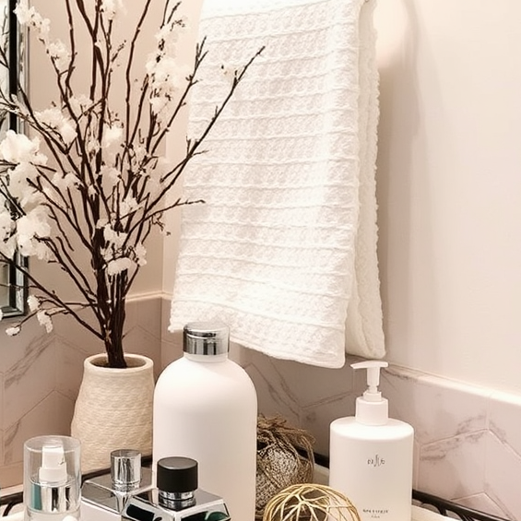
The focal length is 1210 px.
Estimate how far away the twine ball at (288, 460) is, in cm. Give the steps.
Edges: (262, 415), (260, 519)
Physical span ≈ 10.2 cm
Apparent span = √((262 - 260)² + (519 - 415)²) = 104 px
Depth = focal length × physical span / apparent span = 1210 × 10.2 / 104 = 118.7 cm
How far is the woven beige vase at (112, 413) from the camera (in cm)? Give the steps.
Edges: (103, 353), (103, 468)
Physical span ≈ 11.8 cm
Apparent span = 468 - 353 = 115 px
Depth = focal length × physical span / apparent span = 1210 × 11.8 / 115 = 124.2 cm
